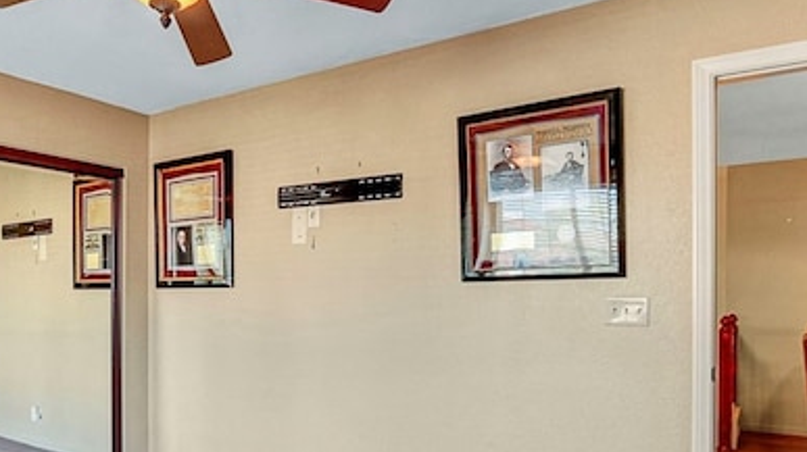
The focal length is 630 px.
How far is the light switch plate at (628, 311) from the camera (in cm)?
257.2
